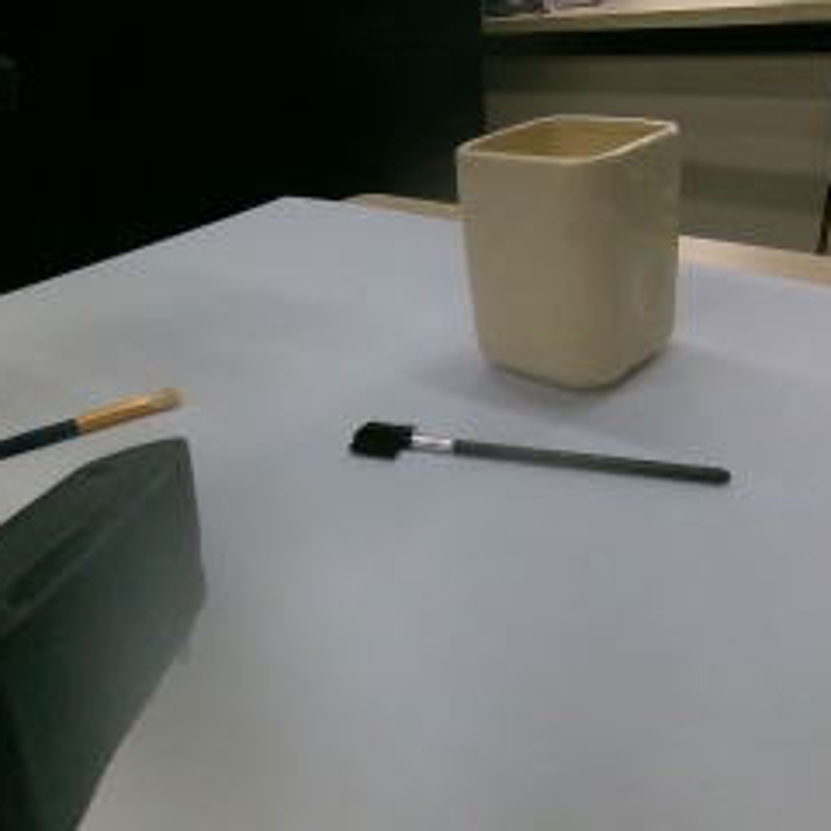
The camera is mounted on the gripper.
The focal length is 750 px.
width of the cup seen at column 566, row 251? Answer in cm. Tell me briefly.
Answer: Roughly 9.8 centimetres.
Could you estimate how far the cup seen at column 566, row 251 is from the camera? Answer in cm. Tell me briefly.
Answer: 31.6 centimetres from the camera.
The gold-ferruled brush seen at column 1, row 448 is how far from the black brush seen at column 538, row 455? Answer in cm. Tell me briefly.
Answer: Best guess: 26.0 centimetres.
